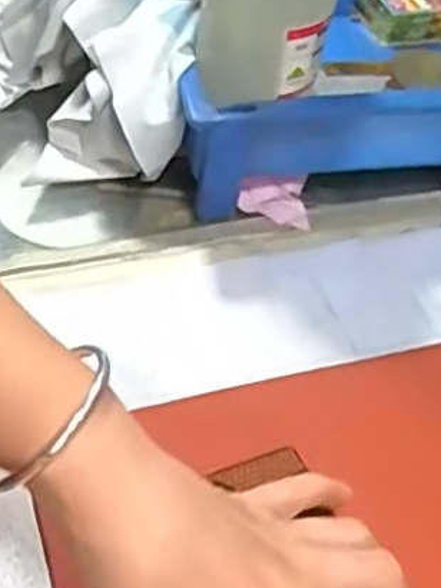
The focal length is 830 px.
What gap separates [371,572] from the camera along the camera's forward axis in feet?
1.073

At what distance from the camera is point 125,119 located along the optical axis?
0.466 meters

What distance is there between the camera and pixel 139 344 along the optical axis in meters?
0.434

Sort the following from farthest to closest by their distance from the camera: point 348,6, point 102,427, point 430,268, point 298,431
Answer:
point 348,6, point 430,268, point 298,431, point 102,427

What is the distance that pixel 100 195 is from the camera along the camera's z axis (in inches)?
20.27

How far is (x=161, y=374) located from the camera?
42.5cm

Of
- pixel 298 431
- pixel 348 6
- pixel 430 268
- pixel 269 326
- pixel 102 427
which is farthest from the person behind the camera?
pixel 348 6

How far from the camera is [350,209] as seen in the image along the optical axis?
533 mm

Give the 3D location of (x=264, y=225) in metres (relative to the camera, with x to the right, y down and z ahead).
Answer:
(0.026, -0.042, 0.510)

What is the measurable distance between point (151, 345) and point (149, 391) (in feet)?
0.090

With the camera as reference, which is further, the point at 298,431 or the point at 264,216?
the point at 264,216

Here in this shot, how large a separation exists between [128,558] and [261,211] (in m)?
0.282

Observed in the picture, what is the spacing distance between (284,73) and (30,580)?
0.893ft

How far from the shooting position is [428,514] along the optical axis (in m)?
0.392

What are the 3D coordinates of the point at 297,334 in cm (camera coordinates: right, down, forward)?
(4.0, 2.0, 45.4)

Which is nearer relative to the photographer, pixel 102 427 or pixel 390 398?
pixel 102 427

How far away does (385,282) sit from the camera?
0.491 m

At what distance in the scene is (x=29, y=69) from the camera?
550 millimetres

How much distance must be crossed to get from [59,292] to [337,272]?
15.9 centimetres

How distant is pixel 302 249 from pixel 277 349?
0.079 meters

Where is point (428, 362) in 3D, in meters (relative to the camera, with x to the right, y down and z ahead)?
(0.106, 0.034, 0.454)

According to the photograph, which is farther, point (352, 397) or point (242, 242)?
point (242, 242)

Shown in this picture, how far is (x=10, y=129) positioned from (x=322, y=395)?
10.65 inches
